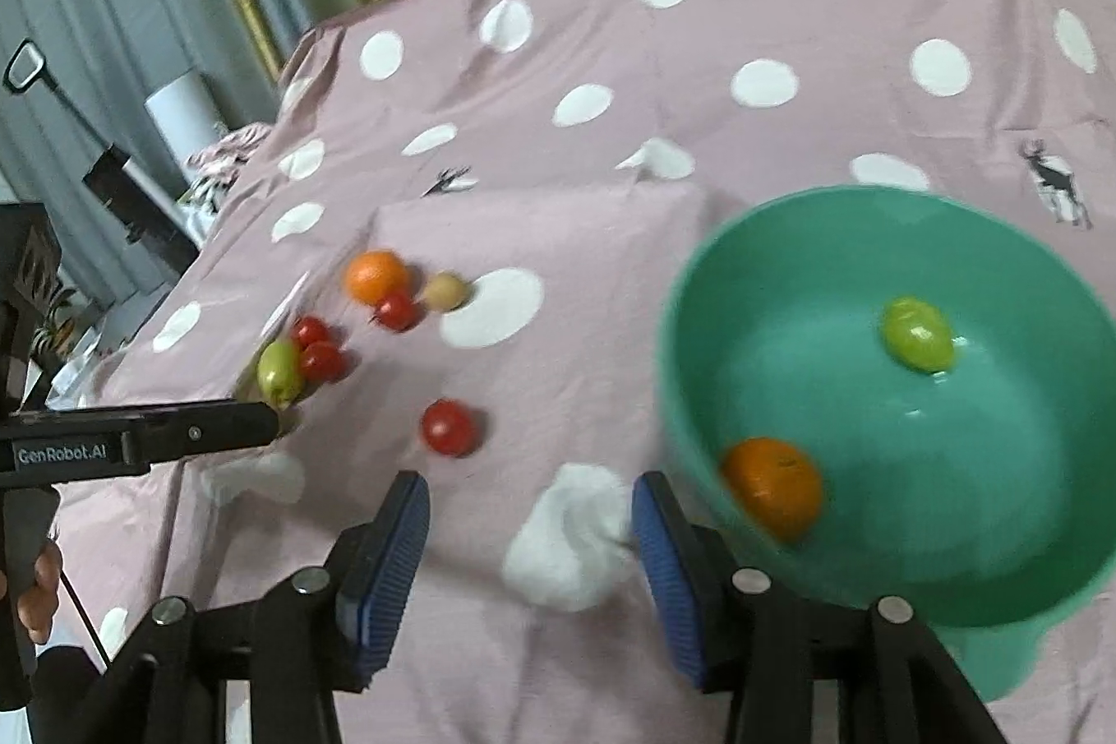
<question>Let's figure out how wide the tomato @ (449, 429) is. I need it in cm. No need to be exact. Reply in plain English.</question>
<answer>Width-wise, the tomato @ (449, 429) comes in at 3 centimeters.</answer>
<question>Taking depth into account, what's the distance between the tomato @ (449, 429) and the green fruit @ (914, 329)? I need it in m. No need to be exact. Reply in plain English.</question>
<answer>The Euclidean distance from the tomato @ (449, 429) to the green fruit @ (914, 329) measures 0.24 meters.</answer>
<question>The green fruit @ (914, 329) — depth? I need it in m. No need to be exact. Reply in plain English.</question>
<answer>Measured from the camera, the green fruit @ (914, 329) is 0.19 meters away.</answer>
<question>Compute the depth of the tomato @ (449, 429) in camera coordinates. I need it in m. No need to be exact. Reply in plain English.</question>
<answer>The tomato @ (449, 429) appears at a camera distance of 0.24 meters.</answer>
